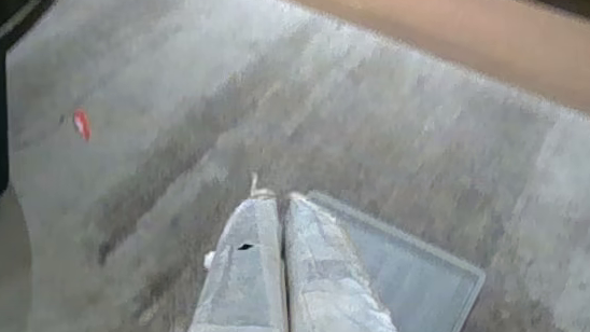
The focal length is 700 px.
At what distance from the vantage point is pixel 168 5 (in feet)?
4.444

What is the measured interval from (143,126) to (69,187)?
16.9 centimetres

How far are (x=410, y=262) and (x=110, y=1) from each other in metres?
0.781

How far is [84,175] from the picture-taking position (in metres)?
0.999

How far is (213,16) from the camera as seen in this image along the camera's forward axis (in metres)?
1.347

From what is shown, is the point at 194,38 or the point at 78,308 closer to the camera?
the point at 78,308

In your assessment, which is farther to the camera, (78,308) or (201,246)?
(201,246)

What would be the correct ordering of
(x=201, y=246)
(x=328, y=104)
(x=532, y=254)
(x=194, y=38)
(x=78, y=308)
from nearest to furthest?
(x=78, y=308), (x=201, y=246), (x=532, y=254), (x=328, y=104), (x=194, y=38)

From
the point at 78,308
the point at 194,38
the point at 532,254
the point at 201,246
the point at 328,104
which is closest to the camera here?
the point at 78,308

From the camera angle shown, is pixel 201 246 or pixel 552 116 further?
pixel 552 116

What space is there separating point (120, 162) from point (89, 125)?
9.9 cm

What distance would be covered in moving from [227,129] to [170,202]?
0.602ft

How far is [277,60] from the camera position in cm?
126.6

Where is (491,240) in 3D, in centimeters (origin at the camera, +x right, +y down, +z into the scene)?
(27.2, 10.9, 100.9)

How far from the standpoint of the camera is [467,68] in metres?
1.323

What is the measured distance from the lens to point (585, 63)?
138.3 cm

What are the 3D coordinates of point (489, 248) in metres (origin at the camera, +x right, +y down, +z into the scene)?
(0.266, 0.118, 0.998)

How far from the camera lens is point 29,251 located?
88.3 centimetres

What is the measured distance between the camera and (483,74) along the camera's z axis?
4.292ft

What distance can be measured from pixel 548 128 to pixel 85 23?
2.718 feet

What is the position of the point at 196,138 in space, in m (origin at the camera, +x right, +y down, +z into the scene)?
(-0.157, -0.040, 1.087)

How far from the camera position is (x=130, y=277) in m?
0.877

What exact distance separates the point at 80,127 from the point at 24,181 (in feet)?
0.459
